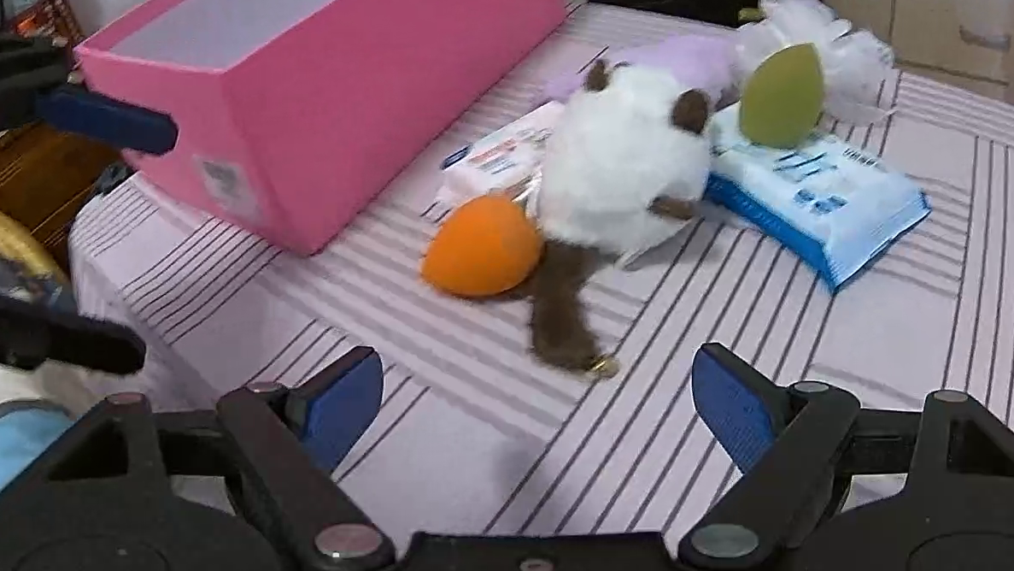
<question>Suppose this photo were printed on window glass so it reads correctly from indoors. Seen from outdoors, is the orange sponge near 487,247 to the left or right of the green sponge near 781,97?</question>
<answer>right</answer>
<question>Once the picture is given a quarter turn to the left, is the green sponge near 781,97 positioned higher or lower than the orange sponge near 487,247?</question>
<answer>higher</answer>
